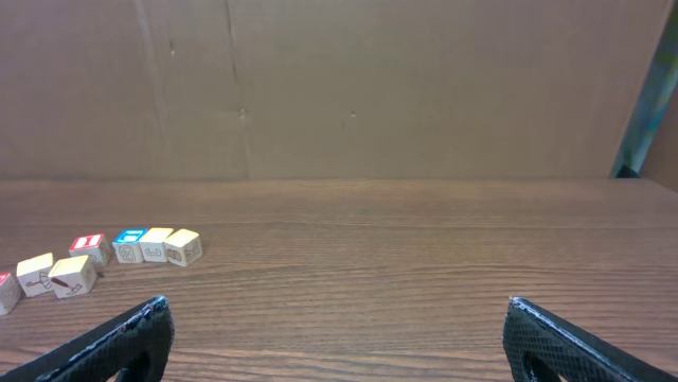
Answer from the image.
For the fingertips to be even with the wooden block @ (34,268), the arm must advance 218 millimetres.
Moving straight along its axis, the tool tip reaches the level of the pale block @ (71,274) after 214 millimetres.
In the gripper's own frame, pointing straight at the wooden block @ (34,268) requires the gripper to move down.
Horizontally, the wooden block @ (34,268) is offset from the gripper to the left.
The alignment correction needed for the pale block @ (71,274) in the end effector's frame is 278 millimetres to the left and 158 millimetres down.
